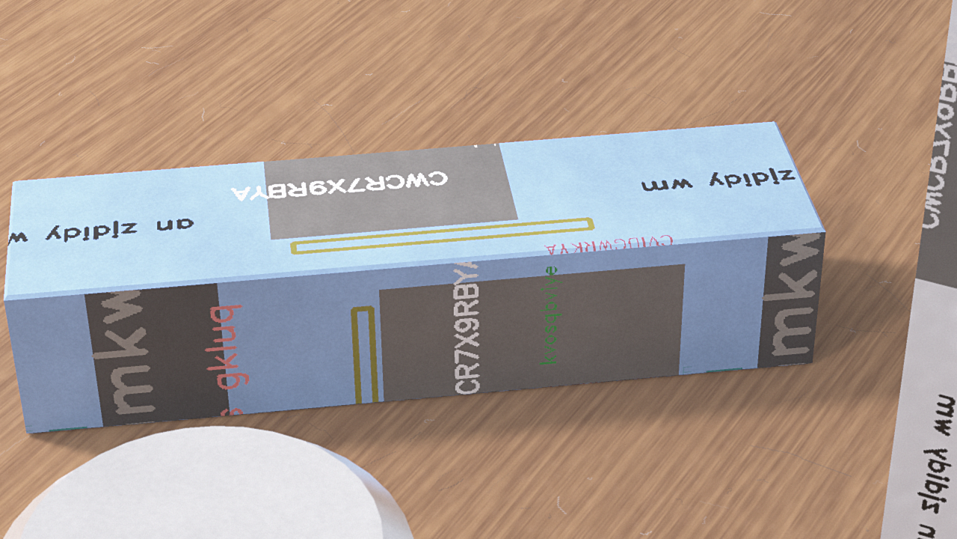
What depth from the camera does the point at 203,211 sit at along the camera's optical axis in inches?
19.52

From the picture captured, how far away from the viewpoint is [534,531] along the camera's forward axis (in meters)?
0.466

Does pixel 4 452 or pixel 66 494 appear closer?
pixel 66 494

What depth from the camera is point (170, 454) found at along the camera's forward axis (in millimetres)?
282

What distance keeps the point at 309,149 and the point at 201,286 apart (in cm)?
12.0

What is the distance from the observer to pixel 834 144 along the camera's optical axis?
58.8 centimetres

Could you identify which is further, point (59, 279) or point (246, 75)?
point (246, 75)

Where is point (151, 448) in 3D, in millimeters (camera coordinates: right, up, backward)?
(-42, -23, -283)

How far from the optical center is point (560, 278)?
19.15 inches

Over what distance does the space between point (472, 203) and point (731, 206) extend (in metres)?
0.059

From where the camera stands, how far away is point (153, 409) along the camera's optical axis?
0.493 meters

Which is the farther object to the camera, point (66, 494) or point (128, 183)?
point (128, 183)

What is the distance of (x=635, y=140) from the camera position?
51.8cm

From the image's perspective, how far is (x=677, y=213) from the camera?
49.3 centimetres

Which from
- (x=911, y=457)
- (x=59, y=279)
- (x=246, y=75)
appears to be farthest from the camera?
(x=246, y=75)

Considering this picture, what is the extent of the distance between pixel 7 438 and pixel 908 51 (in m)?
0.285

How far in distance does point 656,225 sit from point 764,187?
3.0cm

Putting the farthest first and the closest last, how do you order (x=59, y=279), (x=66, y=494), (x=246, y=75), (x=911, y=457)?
1. (x=246, y=75)
2. (x=59, y=279)
3. (x=911, y=457)
4. (x=66, y=494)

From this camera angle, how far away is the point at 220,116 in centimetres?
60.3

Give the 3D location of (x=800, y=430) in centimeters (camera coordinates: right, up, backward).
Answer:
(7.3, -3.6, -49.2)

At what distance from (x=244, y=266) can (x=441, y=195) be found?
0.051 metres

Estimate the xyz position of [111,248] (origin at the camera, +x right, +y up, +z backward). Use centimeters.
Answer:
(-8.2, 0.5, -48.5)

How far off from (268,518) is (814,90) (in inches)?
14.50
